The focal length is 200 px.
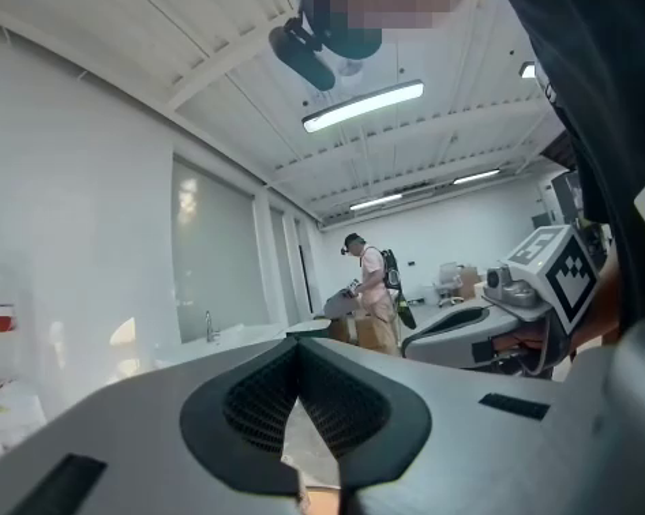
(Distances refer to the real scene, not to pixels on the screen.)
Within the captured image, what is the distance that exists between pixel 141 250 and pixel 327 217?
13.899 feet

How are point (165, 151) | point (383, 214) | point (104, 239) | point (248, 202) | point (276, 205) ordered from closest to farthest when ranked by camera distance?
point (104, 239)
point (165, 151)
point (248, 202)
point (276, 205)
point (383, 214)

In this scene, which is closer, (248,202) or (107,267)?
(107,267)

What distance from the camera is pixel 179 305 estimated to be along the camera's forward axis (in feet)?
4.888

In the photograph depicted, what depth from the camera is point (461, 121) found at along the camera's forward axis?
238.5 cm

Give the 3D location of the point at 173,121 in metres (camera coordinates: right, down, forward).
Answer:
(-1.441, -1.335, 1.457)

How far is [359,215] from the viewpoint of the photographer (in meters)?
4.864

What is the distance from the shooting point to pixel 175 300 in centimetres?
132.3

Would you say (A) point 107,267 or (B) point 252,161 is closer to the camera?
(A) point 107,267

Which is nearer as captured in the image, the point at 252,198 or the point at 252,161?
the point at 252,161

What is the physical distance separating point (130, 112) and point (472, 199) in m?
6.361

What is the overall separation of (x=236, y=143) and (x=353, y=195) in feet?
9.566

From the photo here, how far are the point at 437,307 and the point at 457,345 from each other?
17.258 ft

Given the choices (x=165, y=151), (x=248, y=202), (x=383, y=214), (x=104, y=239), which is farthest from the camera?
(x=383, y=214)

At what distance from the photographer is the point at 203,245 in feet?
6.296

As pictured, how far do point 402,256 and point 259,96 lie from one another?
4348mm

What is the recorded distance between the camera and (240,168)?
252.7cm

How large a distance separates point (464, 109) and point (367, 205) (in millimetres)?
2714

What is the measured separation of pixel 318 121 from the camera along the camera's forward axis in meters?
1.765

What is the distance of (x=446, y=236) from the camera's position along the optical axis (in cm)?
464.6

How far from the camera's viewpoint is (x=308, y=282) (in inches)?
174.87

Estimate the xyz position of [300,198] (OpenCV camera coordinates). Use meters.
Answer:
(-0.455, -1.273, 4.268)

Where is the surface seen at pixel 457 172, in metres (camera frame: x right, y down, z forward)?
(3.149, -1.876, 4.147)
